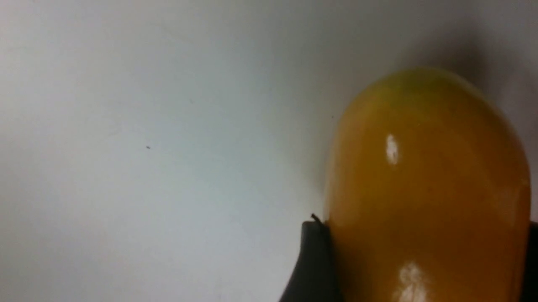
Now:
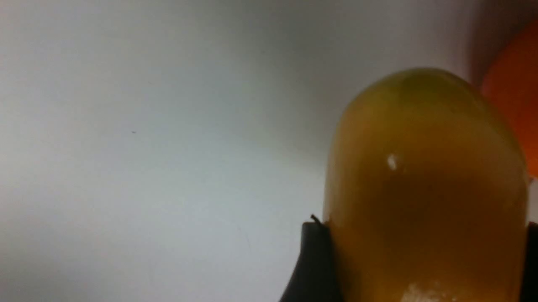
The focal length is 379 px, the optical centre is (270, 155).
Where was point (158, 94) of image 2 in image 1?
[194, 106]
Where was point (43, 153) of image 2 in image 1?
[27, 120]
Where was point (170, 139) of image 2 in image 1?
[184, 162]
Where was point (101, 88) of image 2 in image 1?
[130, 73]
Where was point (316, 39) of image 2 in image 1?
hidden
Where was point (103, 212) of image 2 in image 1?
[70, 213]
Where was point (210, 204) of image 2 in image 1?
[198, 249]
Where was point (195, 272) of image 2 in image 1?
out of view
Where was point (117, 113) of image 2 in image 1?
[136, 110]
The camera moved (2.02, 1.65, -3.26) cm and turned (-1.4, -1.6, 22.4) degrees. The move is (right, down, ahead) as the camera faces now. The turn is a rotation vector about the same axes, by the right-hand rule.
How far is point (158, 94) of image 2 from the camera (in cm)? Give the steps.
Match in image 1: (194, 106)
Lens distortion: small
Corrected for the turn = (194, 106) rotated by (1.4, 1.6, -22.4) degrees = (190, 128)
Shift in y = 128 - 94 = 34 px
Pixels from centre = 128 - 155 = -27 px
Depth = (focal length * move down - pixels from centre * move ahead) / shift = (379 * 1.65 - (-27) * (-3.26)) / 34 = (625.35 - 88.02) / 34 = 537.33 / 34 = 15.8 cm
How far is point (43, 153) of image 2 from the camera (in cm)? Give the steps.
Match in image 1: (27, 120)
Lens distortion: small
Corrected for the turn = (27, 120) rotated by (1.4, 1.6, -22.4) degrees = (45, 203)
Shift in y = 203 - 153 = 50 px
Pixels from centre = 203 - 155 = 48 px
Depth = (focal length * move down - pixels from centre * move ahead) / shift = (379 * 1.65 - 48 * (-3.26)) / 50 = (625.35 - (-156.48)) / 50 = 781.83 / 50 = 15.6 cm
